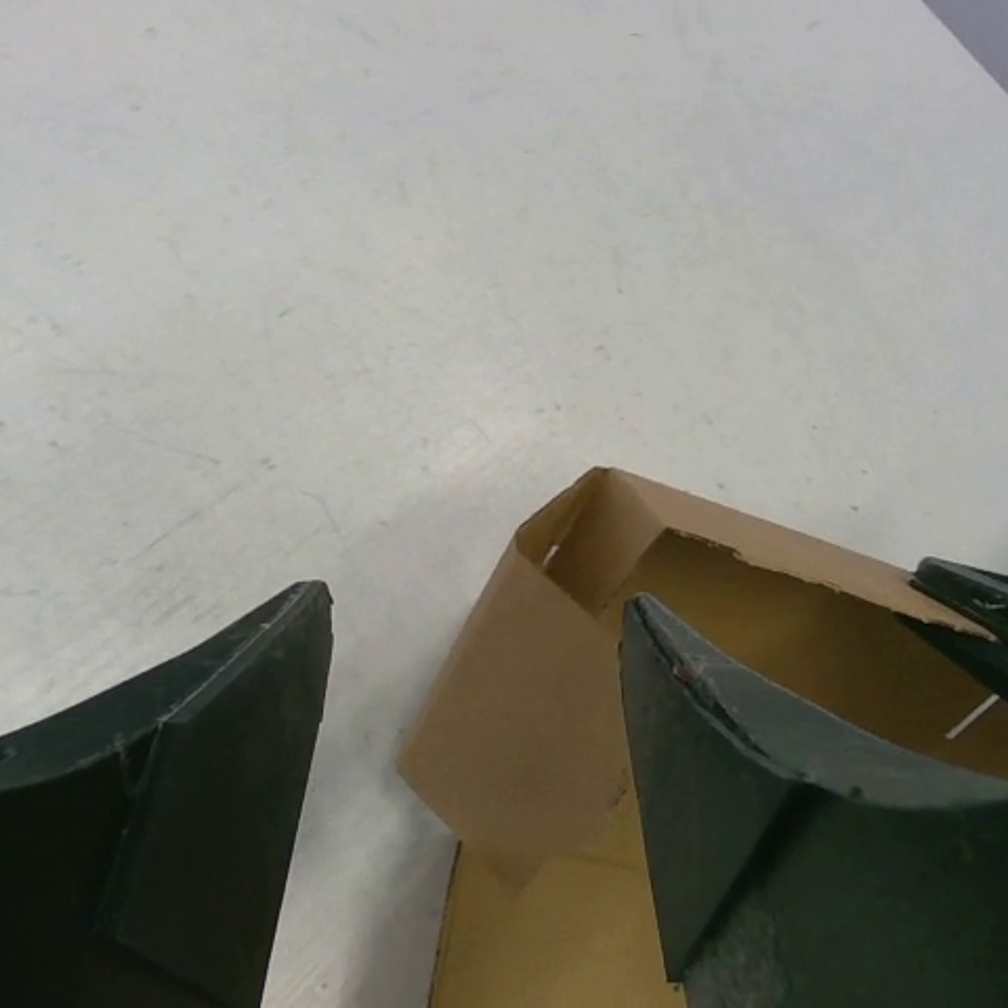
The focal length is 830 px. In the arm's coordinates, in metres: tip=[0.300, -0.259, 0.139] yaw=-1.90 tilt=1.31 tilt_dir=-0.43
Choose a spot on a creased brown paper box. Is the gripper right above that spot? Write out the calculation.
Creased brown paper box: at (515, 746)
Spot straight below the gripper: (340, 716)
Offset right in the image ≈ 0.031 m
Offset up in the image ≈ -0.015 m
Image right, in the arm's axes = (cos(yaw), sin(yaw)) = (cos(-1.90), sin(-1.90)) = (-0.323, -0.946)
Image up, in the arm's axes = (-sin(yaw), cos(yaw)) = (0.946, -0.323)
Move = offset right × image right + offset up × image up = 0.031 × (-0.323, -0.946) + (-0.015) × (0.946, -0.323) = (-0.024, -0.024) m
Goal = tip + move = (0.300, -0.259) + (-0.024, -0.024) = (0.276, -0.283) m
Length of the move = √((-0.024)² + (-0.024)²) = 0.034 m
Lined up (within 0.02 m)? 0.034 ≥ 0.02, so no
